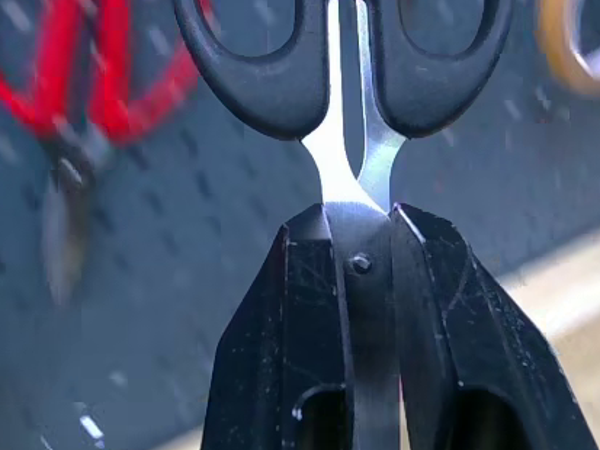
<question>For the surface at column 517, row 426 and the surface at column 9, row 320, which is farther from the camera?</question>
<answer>surface at column 9, row 320</answer>
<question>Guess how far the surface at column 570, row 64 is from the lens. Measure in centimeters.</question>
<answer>28.8</answer>
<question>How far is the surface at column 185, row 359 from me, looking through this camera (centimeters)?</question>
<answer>32.7</answer>
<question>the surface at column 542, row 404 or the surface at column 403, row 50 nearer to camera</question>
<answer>surface at column 542, row 404</answer>
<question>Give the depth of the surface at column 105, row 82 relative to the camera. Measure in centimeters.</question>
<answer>22.7</answer>
